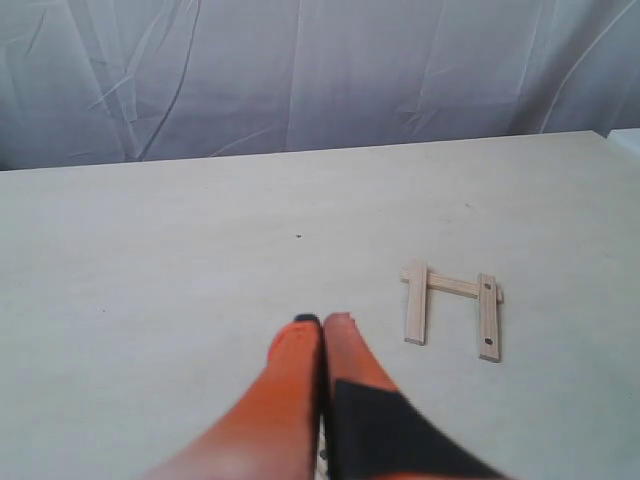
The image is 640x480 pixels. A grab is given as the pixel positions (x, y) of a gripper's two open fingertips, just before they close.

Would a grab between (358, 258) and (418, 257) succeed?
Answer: No

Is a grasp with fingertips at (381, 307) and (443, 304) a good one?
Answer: Yes

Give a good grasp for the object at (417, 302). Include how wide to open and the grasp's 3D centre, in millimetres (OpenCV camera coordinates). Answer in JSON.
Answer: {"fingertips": [[396, 298], [432, 307]], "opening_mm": 38, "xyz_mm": [100, 89, 516]}

